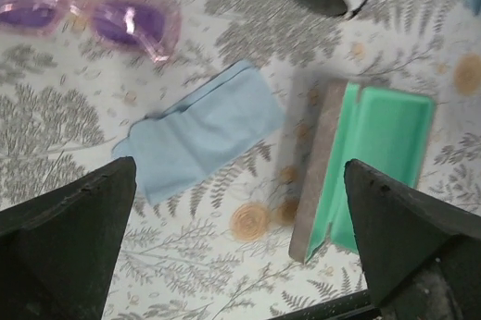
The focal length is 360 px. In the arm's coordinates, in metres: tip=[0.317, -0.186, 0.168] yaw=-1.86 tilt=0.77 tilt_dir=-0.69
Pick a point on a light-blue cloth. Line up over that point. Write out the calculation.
Light-blue cloth: at (180, 146)
Where the gripper would land: (170, 109)
Error right in the picture ≈ 0.006 m
Error up in the picture ≈ -0.030 m
Picture right, in the arm's axes = (cos(yaw), sin(yaw)) = (cos(-1.86), sin(-1.86)) = (-0.285, -0.958)
Picture up, in the arm's axes = (-sin(yaw), cos(yaw)) = (0.958, -0.285)
Move = error right × picture right + error up × picture up = 0.006 × (-0.285, -0.958) + (-0.030) × (0.958, -0.285) = (-0.030, 0.003) m
Goal = tip + move = (0.317, -0.186) + (-0.030, 0.003) = (0.287, -0.183) m
Length of the move = √((-0.030)² + 0.003²) = 0.030 m
Lined up to begin with (within 0.02 m)? 0.030 ≥ 0.02, so no
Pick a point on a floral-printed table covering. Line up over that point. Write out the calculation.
Floral-printed table covering: at (38, 107)
Where the gripper would land: (170, 109)
Error right in the picture ≈ -0.096 m
Error up in the picture ≈ 0.005 m
Picture right, in the arm's axes = (cos(yaw), sin(yaw)) = (cos(-1.86), sin(-1.86)) = (-0.285, -0.958)
Picture up, in the arm's axes = (-sin(yaw), cos(yaw)) = (0.958, -0.285)
Move = error right × picture right + error up × picture up = -0.096 × (-0.285, -0.958) + 0.005 × (0.958, -0.285) = (0.032, 0.091) m
Goal = tip + move = (0.317, -0.186) + (0.032, 0.091) = (0.349, -0.095) m
Length of the move = √(0.032² + 0.091²) = 0.096 m
Lined up to begin with (within 0.02 m)? 0.096 ≥ 0.02, so no
